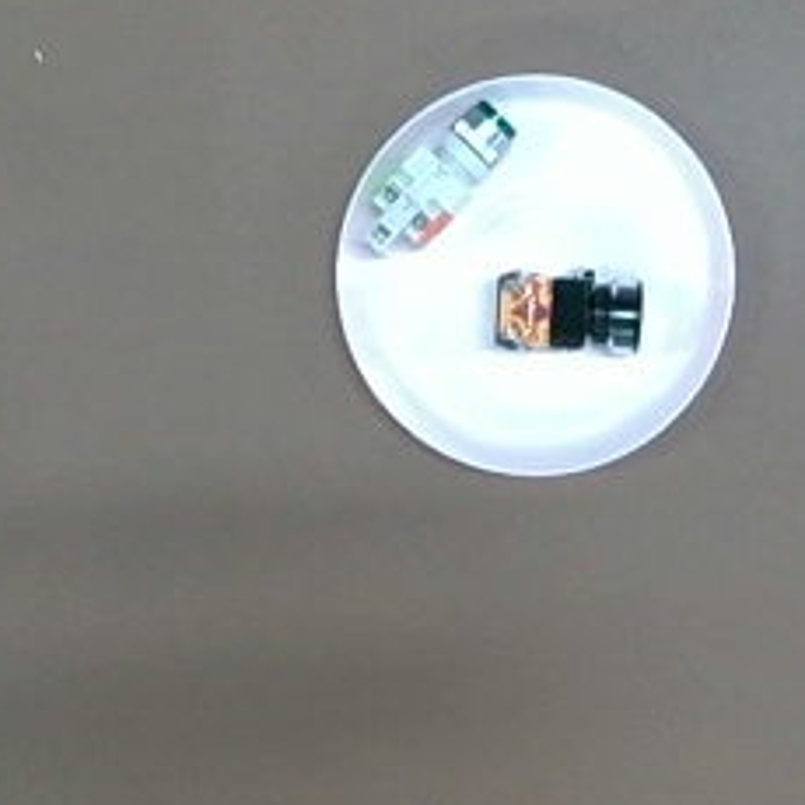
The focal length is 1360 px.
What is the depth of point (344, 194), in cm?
64.1
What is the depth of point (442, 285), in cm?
64.5
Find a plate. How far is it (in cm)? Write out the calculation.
Location: (600, 187)
Edges: (535, 75), (535, 474)
Span in the image = 474 - 75 = 399 px
Physical span ~ 18.5 cm
Depth = focal length * physical span / span in the image = 1360 * 18.5 / 399 = 63.1 cm
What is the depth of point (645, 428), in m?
0.638
